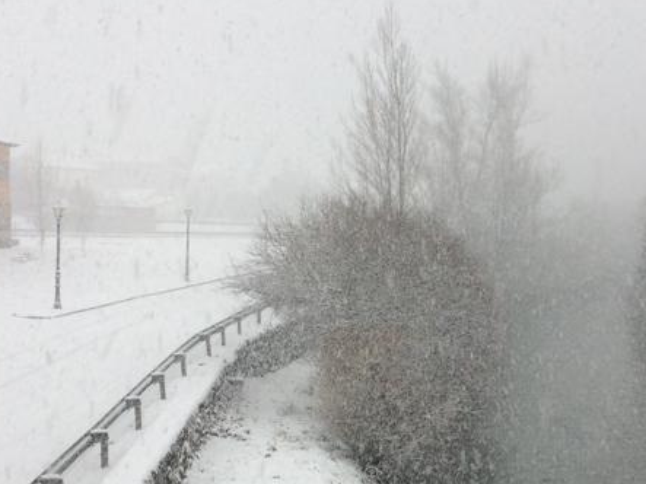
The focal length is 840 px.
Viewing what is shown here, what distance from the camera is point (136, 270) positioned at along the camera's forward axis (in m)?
46.6

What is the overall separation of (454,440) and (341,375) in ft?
11.6

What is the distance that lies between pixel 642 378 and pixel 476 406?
9.38 meters

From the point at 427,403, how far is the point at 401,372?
2.93ft

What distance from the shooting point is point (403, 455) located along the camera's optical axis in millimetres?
16711

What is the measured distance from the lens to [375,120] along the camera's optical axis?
3245cm

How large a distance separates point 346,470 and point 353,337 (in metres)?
3.09

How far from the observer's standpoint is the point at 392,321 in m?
18.2

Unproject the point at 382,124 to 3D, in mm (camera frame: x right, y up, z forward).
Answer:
(2276, 4264, 32431)

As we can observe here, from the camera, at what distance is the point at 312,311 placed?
65.3ft

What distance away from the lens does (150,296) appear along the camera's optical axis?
3729 cm

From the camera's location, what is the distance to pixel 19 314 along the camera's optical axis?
29.8 metres

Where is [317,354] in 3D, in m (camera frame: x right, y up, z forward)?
(-0.13, -2.86, 20.89)

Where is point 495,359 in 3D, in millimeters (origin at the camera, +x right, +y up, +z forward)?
(4948, -3397, 23809)

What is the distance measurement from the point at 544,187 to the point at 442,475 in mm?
26737

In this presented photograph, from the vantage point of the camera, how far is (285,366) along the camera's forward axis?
23898 millimetres

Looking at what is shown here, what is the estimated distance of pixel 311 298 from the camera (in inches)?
788

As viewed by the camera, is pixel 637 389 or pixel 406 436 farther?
pixel 637 389

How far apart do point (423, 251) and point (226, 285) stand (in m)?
9.73
